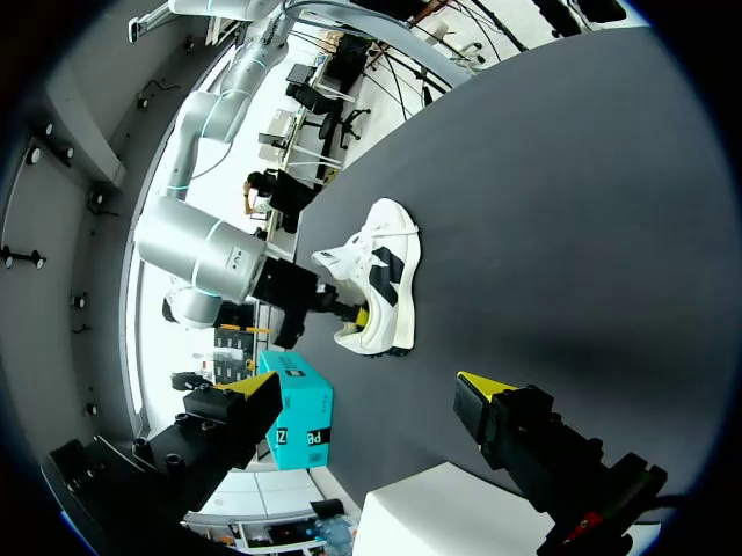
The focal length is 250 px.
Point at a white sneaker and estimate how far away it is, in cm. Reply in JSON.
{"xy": [377, 261], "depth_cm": 38.7}
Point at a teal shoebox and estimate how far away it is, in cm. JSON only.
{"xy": [297, 437], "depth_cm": 55.9}
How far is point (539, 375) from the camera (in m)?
0.210
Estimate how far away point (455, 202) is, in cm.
35.7
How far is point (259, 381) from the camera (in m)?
0.086
